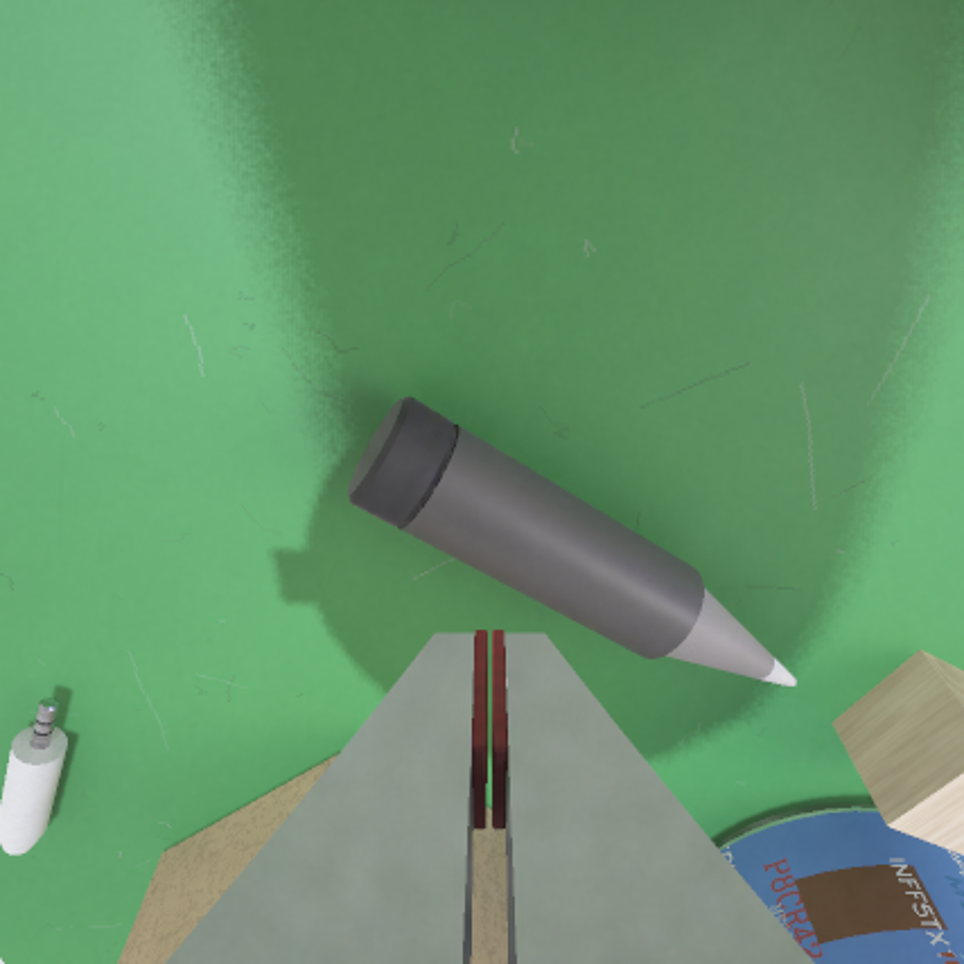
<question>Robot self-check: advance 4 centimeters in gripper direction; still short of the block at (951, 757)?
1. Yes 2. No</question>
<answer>2.</answer>
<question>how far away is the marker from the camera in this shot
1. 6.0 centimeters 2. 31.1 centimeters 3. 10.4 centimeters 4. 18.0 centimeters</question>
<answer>3.</answer>
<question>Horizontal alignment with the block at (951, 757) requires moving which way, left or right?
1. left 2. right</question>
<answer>2.</answer>
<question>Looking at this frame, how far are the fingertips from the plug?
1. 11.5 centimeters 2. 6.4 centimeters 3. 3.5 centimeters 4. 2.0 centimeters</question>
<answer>1.</answer>
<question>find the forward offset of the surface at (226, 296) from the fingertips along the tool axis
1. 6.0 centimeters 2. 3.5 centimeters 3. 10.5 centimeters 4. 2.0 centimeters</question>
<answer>2.</answer>
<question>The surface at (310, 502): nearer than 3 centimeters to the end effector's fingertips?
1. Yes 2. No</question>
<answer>2.</answer>
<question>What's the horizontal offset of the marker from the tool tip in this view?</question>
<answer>0.9 centimeters right</answer>
